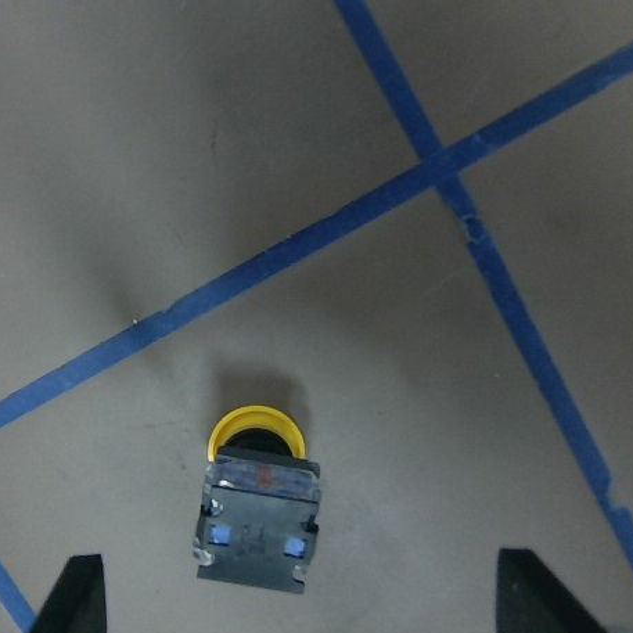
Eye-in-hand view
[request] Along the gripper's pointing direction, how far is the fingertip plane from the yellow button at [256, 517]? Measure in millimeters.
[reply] 37 millimetres
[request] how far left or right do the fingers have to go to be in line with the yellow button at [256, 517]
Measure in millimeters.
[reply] left 9 millimetres
